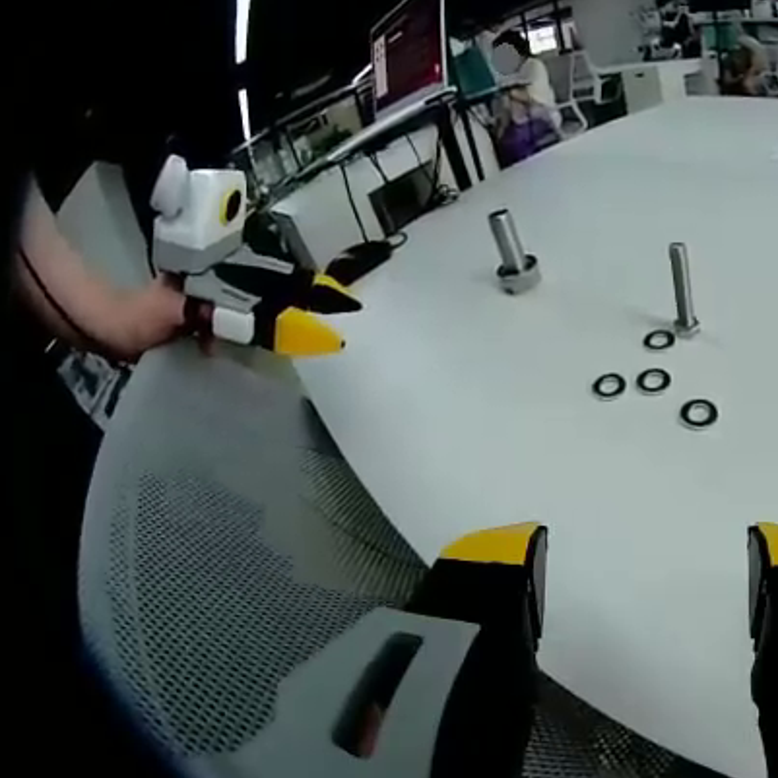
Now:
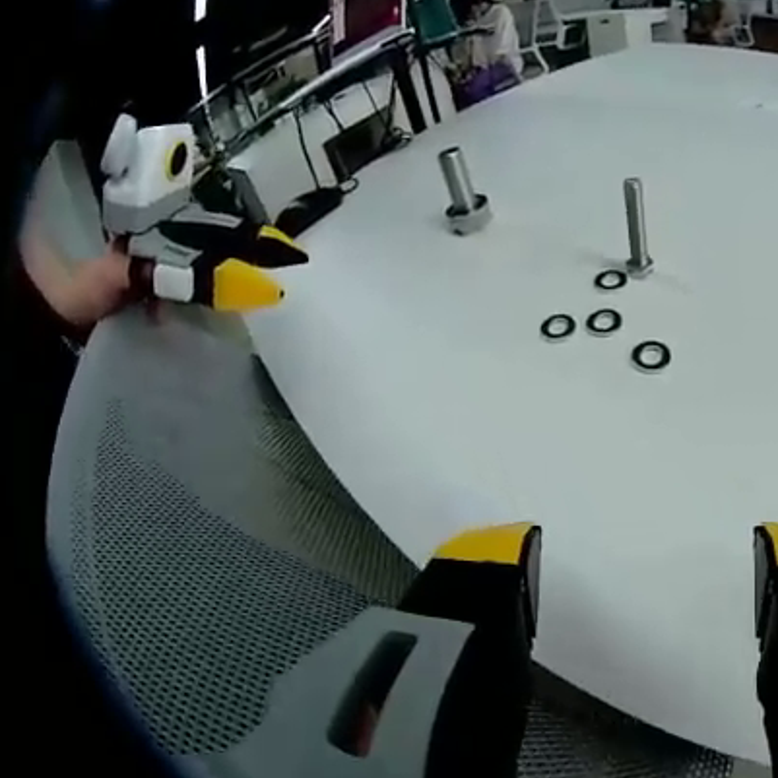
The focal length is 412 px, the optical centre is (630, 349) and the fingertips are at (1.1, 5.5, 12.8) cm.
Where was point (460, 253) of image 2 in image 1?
[510, 311]
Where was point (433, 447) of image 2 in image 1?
[484, 495]
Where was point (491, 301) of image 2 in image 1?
[542, 360]
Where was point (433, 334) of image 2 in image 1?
[485, 389]
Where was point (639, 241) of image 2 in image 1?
[685, 302]
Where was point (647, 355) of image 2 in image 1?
[695, 413]
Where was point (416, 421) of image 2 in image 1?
[467, 471]
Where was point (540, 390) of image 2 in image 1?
[590, 446]
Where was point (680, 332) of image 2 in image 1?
[727, 389]
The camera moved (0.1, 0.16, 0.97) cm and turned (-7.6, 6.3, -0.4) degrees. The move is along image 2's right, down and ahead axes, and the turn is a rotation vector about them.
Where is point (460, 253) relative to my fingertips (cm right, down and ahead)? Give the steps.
Same point in image 1: (510, 311)
Lens distortion: too large to triangulate
Depth by eye ≈ 28.5 cm
Right of the camera ≈ -12.8 cm
Down from the camera ≈ -7.3 cm
From the fingertips = (right, down, depth) - fingertips = (-12.8, -7.3, 28.5) - (1.1, 5.5, 12.8) = (-13.9, -12.8, 15.7) cm
Between the fingers? no
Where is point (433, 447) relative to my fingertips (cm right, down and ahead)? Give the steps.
Same point in image 1: (484, 495)
Lens distortion: too large to triangulate
Depth by eye ≈ 18.0 cm
Right of the camera ≈ -9.6 cm
Down from the camera ≈ 4.7 cm
From the fingertips = (right, down, depth) - fingertips = (-9.6, 4.7, 18.0) - (1.1, 5.5, 12.8) = (-10.7, -0.8, 5.2) cm
Between the fingers? no
